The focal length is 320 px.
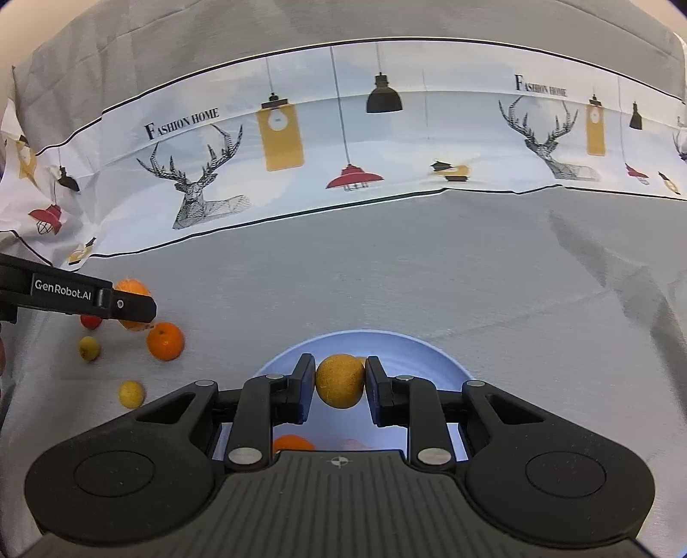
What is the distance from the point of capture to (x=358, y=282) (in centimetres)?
32.6

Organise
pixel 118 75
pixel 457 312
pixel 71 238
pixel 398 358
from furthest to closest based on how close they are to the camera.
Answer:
pixel 71 238 → pixel 118 75 → pixel 457 312 → pixel 398 358

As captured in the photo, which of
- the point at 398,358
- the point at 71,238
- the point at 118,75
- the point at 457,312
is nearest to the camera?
the point at 398,358

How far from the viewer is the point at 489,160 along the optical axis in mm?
451

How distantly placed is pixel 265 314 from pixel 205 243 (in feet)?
0.51

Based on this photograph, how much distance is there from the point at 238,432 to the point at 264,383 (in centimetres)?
2.8

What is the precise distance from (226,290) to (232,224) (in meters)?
0.12

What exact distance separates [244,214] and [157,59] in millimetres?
311

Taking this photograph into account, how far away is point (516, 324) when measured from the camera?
27.3cm

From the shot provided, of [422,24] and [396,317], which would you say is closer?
[396,317]

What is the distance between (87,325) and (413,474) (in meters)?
0.41

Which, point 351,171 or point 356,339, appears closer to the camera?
point 356,339

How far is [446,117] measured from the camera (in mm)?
455

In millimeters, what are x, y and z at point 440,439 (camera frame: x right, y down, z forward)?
(22, 34, 64)

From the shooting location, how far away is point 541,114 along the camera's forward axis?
0.44 meters

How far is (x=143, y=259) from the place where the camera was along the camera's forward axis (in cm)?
38.9

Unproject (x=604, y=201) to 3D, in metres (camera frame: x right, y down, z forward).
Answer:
(0.439, -0.143, 0.385)

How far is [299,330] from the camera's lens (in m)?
0.30

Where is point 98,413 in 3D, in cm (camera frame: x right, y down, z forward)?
(-24.7, 13.0, 24.1)

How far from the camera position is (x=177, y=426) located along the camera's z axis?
0.208ft

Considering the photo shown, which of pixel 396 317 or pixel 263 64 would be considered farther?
pixel 263 64

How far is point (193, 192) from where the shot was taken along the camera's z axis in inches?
18.68

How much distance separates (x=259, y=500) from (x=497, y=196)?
452 millimetres
